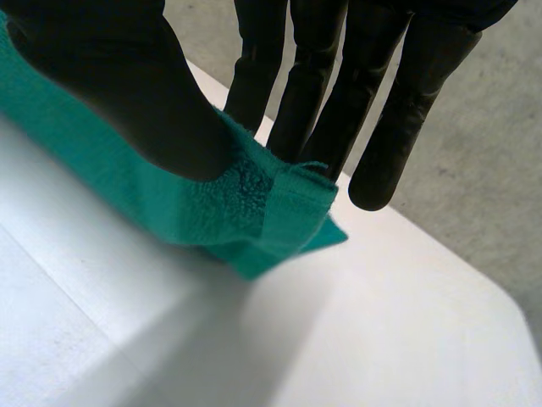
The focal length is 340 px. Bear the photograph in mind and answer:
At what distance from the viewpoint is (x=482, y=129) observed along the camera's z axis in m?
0.541

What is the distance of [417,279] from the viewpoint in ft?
1.474

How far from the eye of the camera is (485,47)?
20.06 inches

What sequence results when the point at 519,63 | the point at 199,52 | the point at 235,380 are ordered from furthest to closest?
the point at 199,52 → the point at 519,63 → the point at 235,380

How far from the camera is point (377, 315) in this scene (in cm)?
34.1

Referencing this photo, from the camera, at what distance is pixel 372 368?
28.6 cm

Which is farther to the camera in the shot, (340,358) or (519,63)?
(519,63)

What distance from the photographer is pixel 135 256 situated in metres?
0.259

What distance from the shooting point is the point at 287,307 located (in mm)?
290

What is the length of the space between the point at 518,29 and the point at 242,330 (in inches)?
22.51

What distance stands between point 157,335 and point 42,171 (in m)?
0.171

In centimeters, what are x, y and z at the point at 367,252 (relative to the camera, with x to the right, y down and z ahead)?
(12.8, 6.7, 43.1)

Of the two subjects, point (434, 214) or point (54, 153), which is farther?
point (434, 214)

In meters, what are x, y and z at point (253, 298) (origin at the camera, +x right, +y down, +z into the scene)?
(-0.012, 0.082, 0.282)

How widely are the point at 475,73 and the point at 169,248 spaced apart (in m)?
0.536

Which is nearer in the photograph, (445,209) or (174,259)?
(174,259)

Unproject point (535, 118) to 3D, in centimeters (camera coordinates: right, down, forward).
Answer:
(40.9, -12.6, 50.5)

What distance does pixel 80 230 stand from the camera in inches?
9.99

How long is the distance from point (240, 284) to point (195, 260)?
1.73 inches

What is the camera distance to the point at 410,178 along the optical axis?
61.5 cm

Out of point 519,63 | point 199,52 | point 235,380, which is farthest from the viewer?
point 199,52

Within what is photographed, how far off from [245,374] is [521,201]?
54.9cm

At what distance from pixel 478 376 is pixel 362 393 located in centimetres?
18.4
